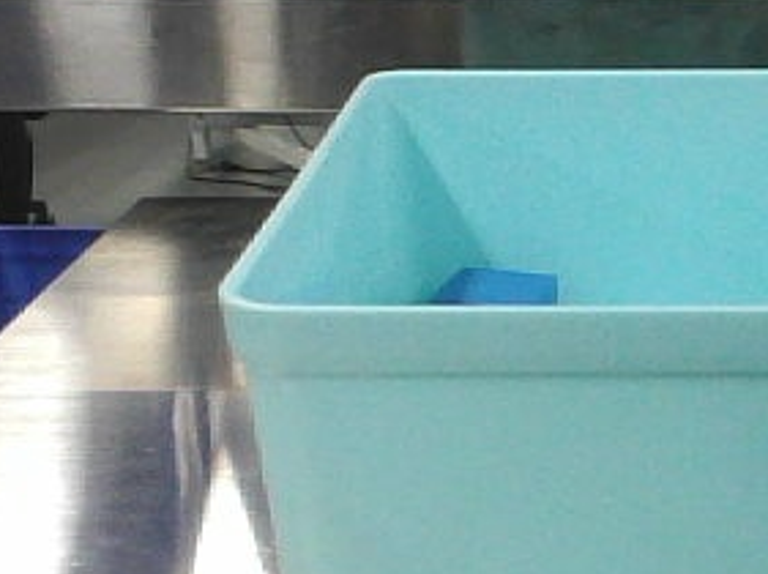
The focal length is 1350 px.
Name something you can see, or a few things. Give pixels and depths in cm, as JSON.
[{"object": "stainless steel shelf beam", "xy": [45, 50], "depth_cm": 66.3}]
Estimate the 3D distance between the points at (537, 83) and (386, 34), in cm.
20.5
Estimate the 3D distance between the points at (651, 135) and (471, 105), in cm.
6.5
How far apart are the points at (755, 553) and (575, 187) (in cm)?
23.4
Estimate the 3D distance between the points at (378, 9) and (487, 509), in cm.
43.6
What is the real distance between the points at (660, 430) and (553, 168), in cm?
23.2
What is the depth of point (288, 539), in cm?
28.2
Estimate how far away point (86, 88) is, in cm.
65.9
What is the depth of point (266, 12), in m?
0.65
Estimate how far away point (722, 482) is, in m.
0.27
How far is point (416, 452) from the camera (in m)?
0.27
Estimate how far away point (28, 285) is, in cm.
148.6
